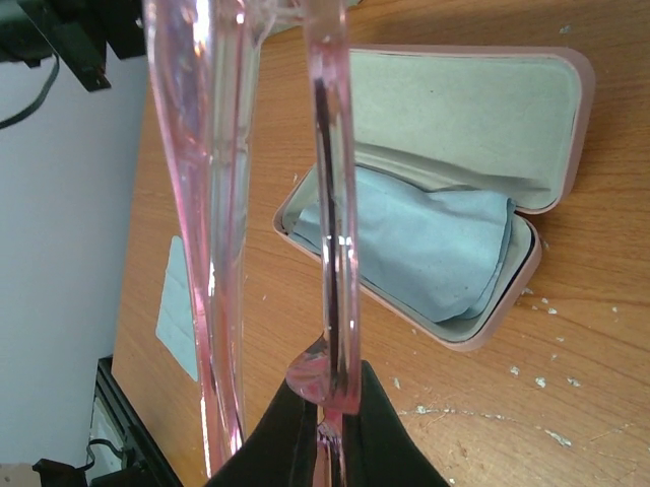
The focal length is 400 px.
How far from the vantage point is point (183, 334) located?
18.40 inches

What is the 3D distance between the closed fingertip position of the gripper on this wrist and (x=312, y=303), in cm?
21.0

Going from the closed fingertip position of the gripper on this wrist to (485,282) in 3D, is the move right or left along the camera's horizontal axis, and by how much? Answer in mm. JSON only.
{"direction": "right", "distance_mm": 74}

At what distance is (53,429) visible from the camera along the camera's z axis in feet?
2.323

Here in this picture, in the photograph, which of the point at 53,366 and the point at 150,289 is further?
the point at 53,366

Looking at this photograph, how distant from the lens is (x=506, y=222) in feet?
0.594

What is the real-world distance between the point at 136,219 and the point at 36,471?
34.5 centimetres

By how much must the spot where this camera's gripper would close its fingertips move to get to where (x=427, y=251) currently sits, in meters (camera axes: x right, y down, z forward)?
(0.053, -0.028, 0.114)

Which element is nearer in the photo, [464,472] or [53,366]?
[464,472]

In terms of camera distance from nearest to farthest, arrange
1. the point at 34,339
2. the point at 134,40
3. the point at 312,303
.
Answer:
the point at 134,40, the point at 312,303, the point at 34,339

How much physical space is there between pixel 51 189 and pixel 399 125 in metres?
0.626

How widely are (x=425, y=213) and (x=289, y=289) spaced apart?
0.501 ft

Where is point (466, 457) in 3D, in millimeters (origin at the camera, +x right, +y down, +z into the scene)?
(75, 114, 208)

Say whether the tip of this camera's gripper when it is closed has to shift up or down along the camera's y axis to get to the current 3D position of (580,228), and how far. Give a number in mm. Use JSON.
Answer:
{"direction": "up", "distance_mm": 38}

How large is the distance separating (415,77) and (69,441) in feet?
2.851

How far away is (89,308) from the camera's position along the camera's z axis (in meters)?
0.704

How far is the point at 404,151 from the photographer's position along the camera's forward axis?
0.789ft

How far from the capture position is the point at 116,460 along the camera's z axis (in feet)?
1.992

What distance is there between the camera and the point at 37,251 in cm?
63.7

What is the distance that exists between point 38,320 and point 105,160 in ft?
0.949

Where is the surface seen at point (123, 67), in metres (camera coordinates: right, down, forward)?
(-0.339, -0.294, 0.663)

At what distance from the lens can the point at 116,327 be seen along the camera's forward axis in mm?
670

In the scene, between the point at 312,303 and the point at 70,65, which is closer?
the point at 70,65

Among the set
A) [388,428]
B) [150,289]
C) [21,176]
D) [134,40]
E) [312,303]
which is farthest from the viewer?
[21,176]

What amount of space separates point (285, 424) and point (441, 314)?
13.8 cm

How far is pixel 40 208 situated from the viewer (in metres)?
0.628

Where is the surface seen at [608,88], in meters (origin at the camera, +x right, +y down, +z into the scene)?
(0.123, -0.066, 0.170)
